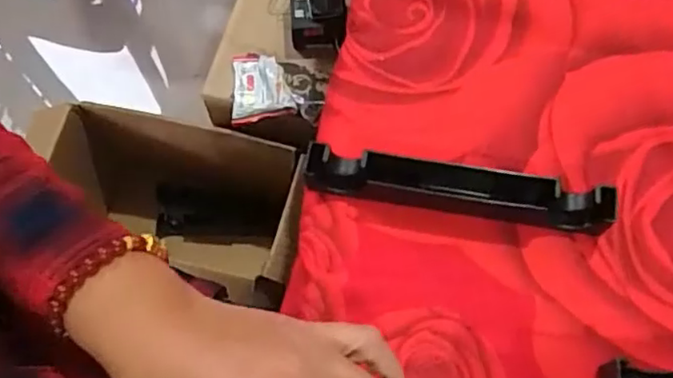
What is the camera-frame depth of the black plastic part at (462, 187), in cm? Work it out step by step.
Edges: (305, 166), (617, 215)
Physical size across the view ≈ 20.5 cm
Size in the image = √((617 - 305)² + (215 - 166)²) = 316 px
Focal length ≈ 610 px
Distance = focal length × physical size / size in the image = 610 × 20.5 / 316 = 39.6 cm
